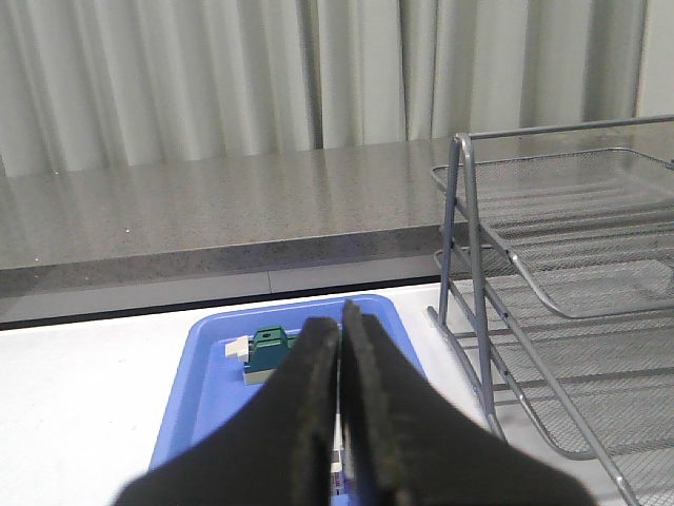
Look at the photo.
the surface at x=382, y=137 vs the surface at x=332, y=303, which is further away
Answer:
surface at x=382, y=137
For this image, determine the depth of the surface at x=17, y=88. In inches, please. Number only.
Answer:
46.9
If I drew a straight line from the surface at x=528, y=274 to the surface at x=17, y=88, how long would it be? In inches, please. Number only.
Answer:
48.8
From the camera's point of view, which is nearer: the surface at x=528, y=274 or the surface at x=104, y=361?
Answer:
surface at x=528, y=274
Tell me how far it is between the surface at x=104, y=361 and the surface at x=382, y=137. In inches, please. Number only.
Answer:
33.3
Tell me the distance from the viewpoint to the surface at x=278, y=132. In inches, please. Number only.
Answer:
50.6
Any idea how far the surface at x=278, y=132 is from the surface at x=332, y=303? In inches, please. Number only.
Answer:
27.7
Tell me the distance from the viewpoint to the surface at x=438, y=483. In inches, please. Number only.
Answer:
2.3
